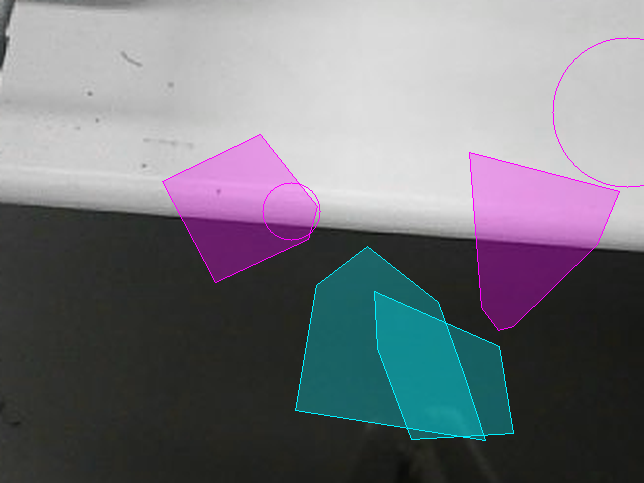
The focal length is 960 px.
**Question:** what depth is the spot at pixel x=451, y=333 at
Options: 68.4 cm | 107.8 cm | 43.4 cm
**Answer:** 107.8 cm

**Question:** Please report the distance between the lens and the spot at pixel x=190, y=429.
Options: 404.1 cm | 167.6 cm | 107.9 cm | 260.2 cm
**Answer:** 107.9 cm

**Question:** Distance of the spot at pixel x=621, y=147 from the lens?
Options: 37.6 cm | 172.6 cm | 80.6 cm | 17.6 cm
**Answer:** 37.6 cm

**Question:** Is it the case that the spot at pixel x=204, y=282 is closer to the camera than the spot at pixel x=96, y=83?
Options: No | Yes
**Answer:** No

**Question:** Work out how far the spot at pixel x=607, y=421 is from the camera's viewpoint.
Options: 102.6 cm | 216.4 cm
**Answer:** 102.6 cm

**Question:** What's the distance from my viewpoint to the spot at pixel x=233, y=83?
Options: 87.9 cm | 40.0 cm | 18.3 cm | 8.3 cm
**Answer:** 40.0 cm

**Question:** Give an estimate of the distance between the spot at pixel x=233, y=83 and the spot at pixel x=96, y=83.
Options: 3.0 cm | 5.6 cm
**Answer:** 5.6 cm

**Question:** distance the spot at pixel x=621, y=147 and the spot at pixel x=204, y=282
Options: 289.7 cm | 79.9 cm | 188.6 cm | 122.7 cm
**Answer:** 79.9 cm

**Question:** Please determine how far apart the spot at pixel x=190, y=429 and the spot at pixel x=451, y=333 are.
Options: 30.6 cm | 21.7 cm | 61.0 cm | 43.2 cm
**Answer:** 30.6 cm

